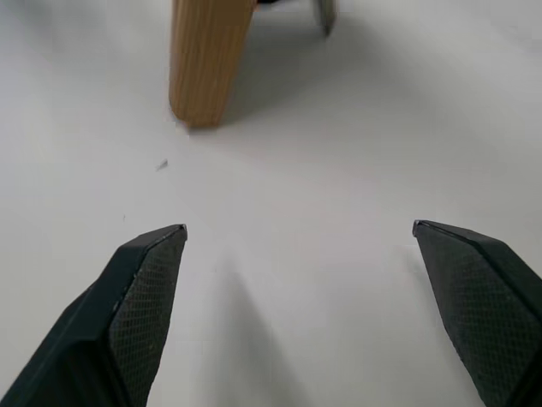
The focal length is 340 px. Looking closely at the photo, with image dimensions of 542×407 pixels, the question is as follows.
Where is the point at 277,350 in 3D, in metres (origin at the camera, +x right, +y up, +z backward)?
(0.002, -0.053, -0.121)

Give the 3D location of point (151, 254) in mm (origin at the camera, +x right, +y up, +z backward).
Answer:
(-27, -11, -75)

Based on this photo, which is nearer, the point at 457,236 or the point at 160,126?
the point at 457,236

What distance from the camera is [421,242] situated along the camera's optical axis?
0.101 metres

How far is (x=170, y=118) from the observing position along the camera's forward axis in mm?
186

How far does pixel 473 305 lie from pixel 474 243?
0.013m

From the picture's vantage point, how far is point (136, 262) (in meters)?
0.069

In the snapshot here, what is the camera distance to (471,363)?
7.4cm

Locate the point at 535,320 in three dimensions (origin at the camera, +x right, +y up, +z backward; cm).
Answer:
(4.6, -2.0, -5.8)

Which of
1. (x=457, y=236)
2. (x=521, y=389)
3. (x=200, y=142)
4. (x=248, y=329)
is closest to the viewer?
(x=521, y=389)

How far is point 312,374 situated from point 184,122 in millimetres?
136

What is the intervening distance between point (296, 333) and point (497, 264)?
7.4 centimetres

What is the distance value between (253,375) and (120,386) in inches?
2.61

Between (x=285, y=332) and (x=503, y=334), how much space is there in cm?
7.4

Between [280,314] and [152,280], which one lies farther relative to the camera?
[280,314]

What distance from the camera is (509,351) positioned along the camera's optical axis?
63mm

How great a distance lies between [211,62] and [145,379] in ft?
0.427

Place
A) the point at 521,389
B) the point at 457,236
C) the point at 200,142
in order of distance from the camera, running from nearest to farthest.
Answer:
the point at 521,389 < the point at 457,236 < the point at 200,142

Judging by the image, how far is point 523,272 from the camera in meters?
0.067

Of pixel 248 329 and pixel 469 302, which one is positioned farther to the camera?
pixel 248 329

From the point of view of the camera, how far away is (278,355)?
0.120 metres

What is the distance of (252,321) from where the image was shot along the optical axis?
12.6 centimetres

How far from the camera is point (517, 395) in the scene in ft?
0.201
